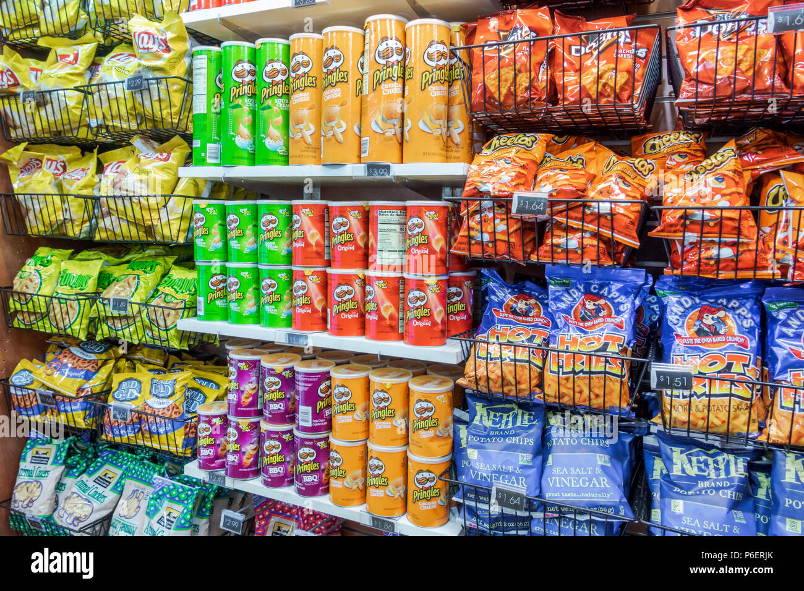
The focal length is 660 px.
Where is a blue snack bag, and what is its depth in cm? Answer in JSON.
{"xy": [712, 353], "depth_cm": 102.5}
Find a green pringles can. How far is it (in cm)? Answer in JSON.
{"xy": [273, 99], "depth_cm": 129.0}
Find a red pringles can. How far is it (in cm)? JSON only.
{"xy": [425, 310], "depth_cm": 116.9}
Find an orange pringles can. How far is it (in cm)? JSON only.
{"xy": [383, 88], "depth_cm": 117.3}
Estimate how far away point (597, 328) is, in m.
1.082
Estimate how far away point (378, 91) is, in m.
1.179
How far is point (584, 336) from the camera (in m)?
1.083
